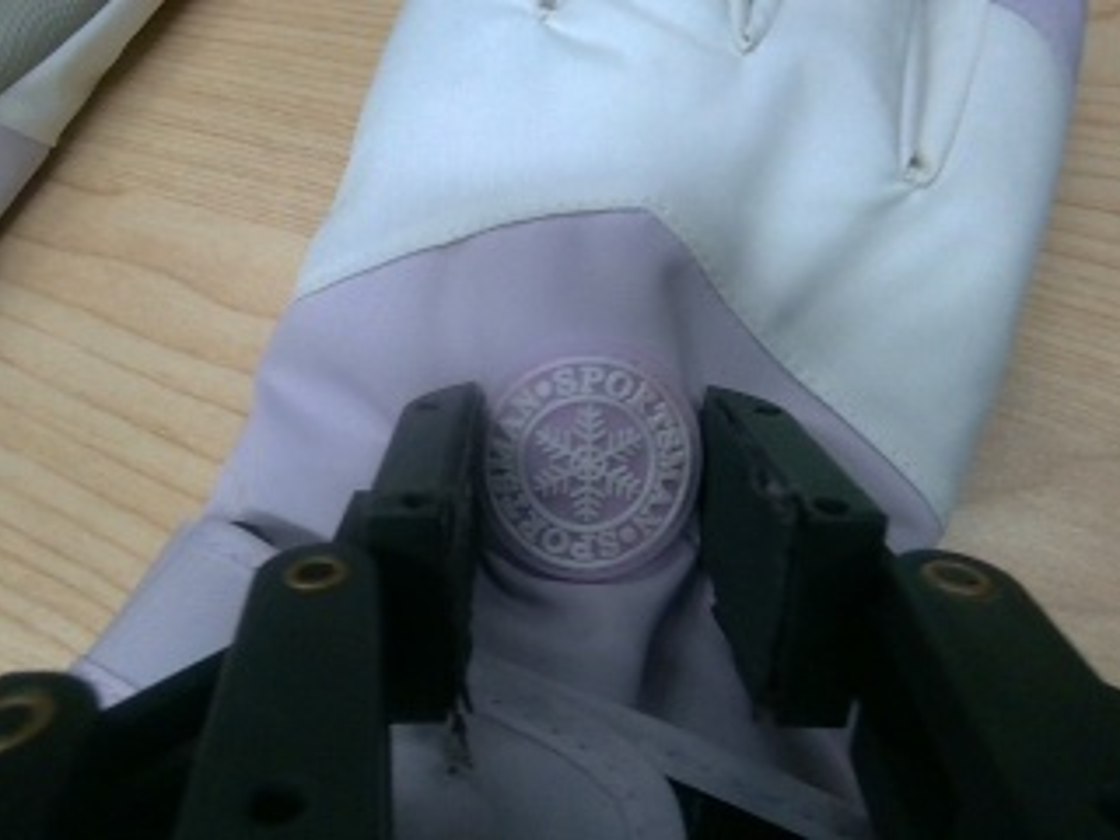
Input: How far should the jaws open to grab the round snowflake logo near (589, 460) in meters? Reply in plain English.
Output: Approximately 0.025 metres.
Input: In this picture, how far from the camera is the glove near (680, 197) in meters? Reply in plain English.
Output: Maybe 0.102 metres.
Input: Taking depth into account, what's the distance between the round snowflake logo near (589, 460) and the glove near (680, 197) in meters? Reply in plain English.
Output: That's roughly 0.038 metres.
